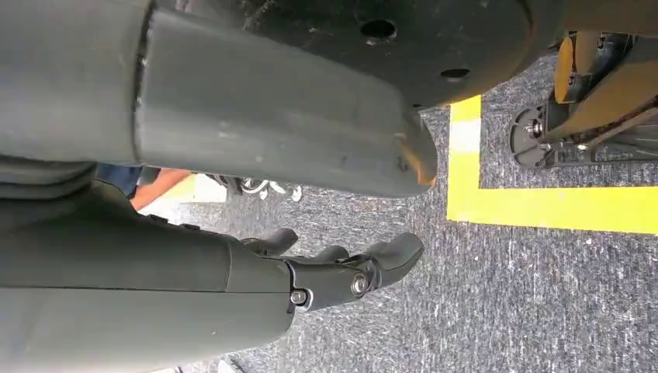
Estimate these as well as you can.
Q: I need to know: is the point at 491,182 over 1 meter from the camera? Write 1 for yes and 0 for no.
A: 0
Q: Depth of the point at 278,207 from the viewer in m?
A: ~1.062 meters.
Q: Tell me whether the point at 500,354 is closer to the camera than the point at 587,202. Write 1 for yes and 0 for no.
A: 0
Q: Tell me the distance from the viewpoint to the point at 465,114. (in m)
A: ~0.654 meters.
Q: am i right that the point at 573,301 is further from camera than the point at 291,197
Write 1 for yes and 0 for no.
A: 0
